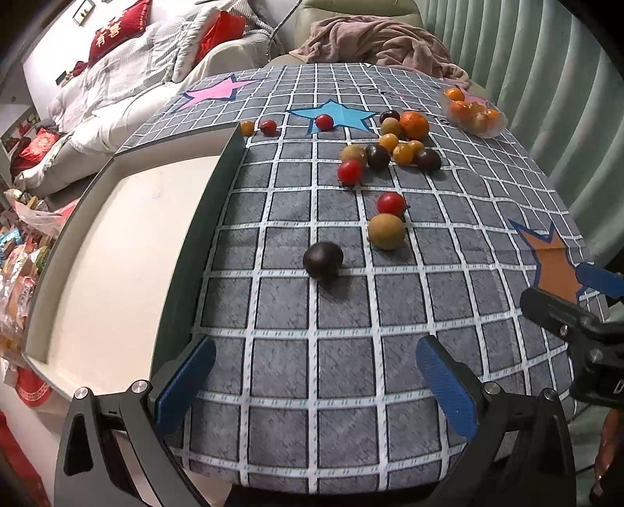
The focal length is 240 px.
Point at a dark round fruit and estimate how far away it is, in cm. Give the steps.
Location: (323, 257)
Endpoints: (303, 260), (342, 260)
Apparent size = 342 − 303 = 39 px
Physical size ≈ 2.5 cm
Distance = focal length × physical size ÷ apparent size = 240 × 2.5 ÷ 39 = 15.4 cm
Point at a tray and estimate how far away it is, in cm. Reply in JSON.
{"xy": [120, 284], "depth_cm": 15.6}
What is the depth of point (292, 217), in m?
0.188
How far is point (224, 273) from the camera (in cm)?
16.4
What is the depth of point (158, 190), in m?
0.215
